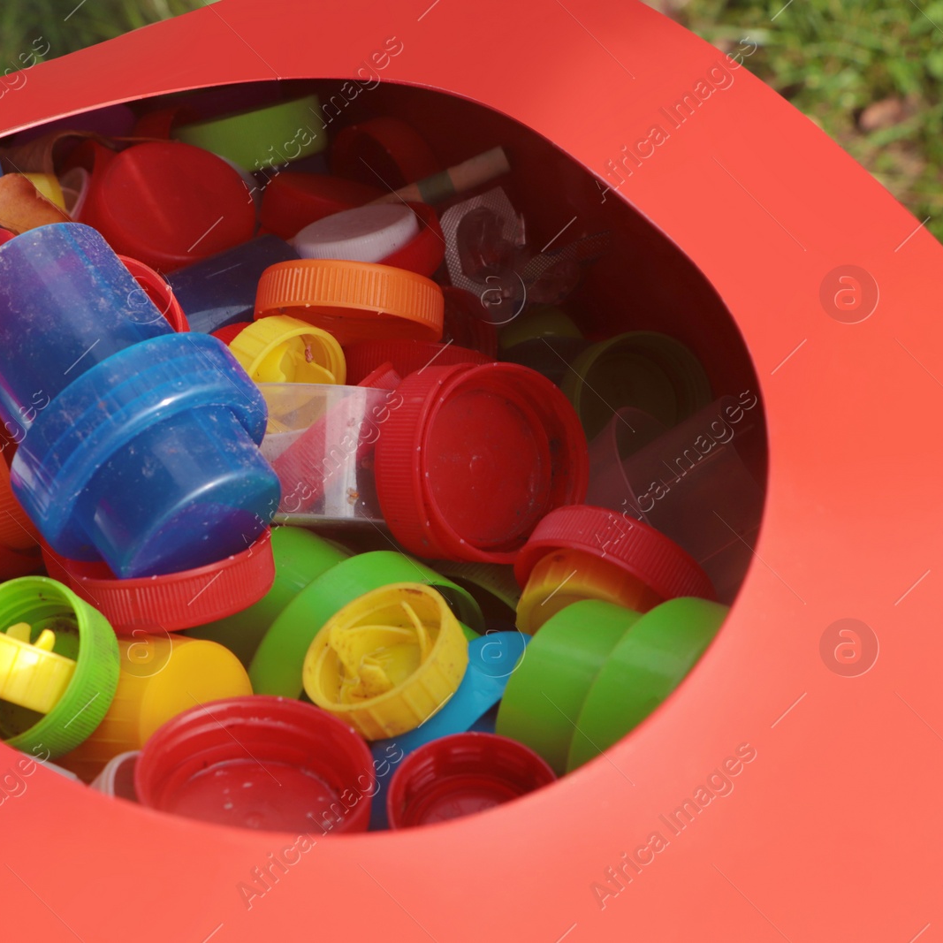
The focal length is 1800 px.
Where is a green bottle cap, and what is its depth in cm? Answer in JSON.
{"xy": [330, 601], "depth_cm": 38.2}
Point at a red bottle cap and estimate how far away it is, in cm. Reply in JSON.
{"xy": [260, 766], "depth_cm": 35.0}
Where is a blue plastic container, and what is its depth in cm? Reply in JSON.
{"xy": [113, 407], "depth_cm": 35.3}
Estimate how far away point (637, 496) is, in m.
0.423
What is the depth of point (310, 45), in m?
0.416
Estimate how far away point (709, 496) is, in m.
0.411
